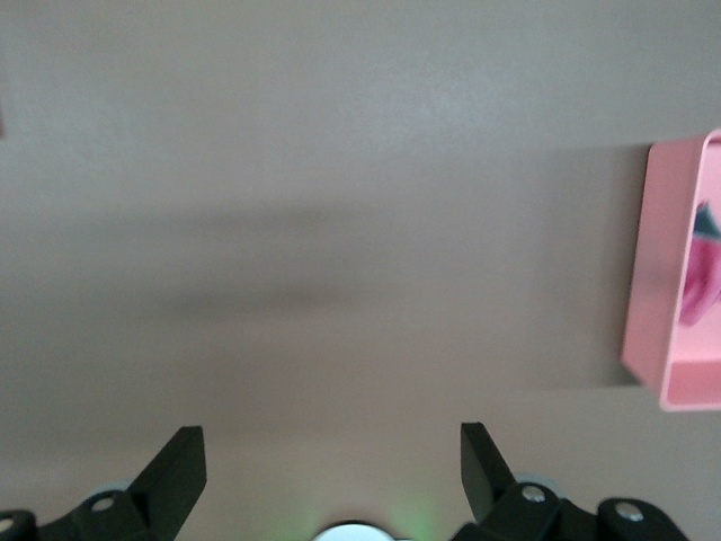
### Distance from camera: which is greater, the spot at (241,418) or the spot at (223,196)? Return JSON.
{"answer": "spot at (241,418)"}

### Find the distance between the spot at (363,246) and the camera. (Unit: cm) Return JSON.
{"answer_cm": 55.8}

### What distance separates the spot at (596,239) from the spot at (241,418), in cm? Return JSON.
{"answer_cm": 54.2}

